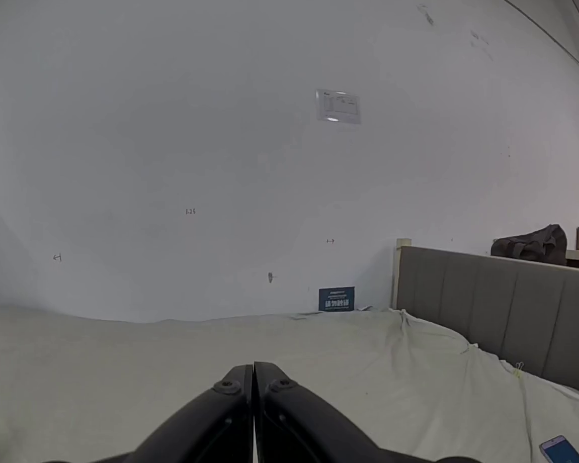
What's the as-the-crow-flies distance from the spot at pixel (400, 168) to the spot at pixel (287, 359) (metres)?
1.058 m
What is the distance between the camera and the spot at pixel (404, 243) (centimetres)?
126.6 cm
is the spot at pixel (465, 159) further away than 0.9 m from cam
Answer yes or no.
yes
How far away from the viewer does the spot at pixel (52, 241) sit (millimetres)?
985 mm
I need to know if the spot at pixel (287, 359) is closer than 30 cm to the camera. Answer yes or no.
no
